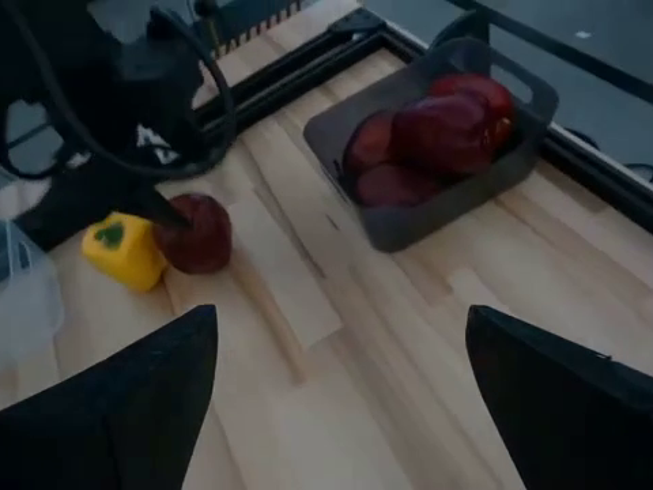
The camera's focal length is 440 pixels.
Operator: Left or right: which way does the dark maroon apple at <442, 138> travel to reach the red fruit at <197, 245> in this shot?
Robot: left
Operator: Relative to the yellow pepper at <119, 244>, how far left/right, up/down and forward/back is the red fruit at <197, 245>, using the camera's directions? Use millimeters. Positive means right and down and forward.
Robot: +81, +1, -20
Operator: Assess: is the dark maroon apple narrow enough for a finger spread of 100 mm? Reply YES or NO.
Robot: YES
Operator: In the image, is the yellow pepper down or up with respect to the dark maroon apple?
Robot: down
